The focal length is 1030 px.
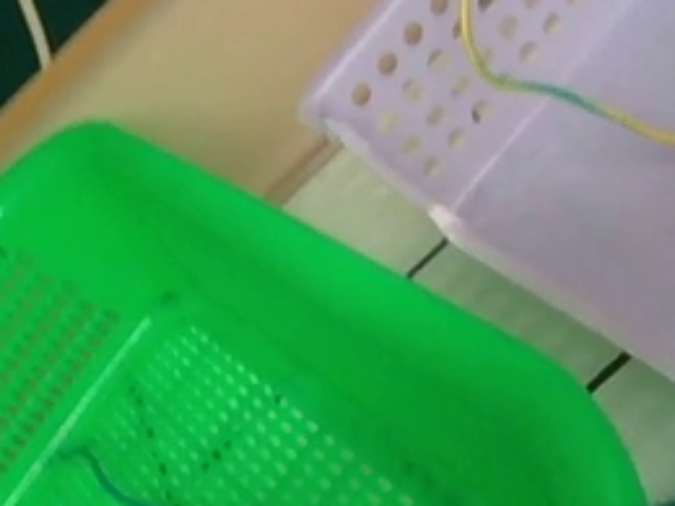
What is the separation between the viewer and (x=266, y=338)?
0.407 metres

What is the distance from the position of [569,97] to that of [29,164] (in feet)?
0.760

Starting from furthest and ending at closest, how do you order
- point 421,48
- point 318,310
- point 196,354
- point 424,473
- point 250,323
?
point 196,354, point 250,323, point 421,48, point 424,473, point 318,310

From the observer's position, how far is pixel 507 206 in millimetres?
394

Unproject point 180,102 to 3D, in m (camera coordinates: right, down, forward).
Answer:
(-0.074, -0.071, 0.491)

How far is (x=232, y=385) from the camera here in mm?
436

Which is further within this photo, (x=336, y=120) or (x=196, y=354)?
(x=196, y=354)

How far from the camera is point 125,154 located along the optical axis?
0.406 m

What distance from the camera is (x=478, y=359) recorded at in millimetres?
238

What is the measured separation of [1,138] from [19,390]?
0.115 metres

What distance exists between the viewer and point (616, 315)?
1.099 ft

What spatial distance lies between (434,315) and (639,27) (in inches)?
8.06

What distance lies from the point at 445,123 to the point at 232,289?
0.338 ft

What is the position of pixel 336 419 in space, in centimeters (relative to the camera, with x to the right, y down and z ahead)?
(0.0, 6.2, 38.2)

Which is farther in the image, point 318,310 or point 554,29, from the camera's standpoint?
point 554,29

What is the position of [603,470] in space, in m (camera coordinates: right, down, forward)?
(0.053, 0.044, 0.203)

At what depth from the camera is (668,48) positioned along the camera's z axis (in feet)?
1.266

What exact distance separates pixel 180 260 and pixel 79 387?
0.319ft

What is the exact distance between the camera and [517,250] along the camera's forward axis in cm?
37.7

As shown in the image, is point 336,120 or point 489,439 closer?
point 489,439

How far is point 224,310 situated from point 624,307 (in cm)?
17.0

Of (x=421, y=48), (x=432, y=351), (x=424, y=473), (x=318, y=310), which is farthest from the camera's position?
(x=421, y=48)

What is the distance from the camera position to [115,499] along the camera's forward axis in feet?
1.451
